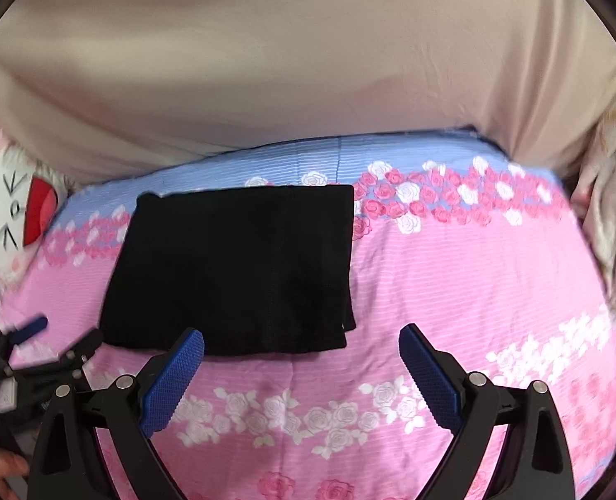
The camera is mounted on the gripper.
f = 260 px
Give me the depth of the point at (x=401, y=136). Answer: 38.0 cm.
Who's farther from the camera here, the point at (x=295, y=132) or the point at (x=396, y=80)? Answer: The point at (x=295, y=132).
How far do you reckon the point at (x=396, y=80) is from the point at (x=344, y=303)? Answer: 25.7 cm.
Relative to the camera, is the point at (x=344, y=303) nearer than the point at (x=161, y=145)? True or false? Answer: True.
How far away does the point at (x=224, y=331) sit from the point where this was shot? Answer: 21.1 cm.
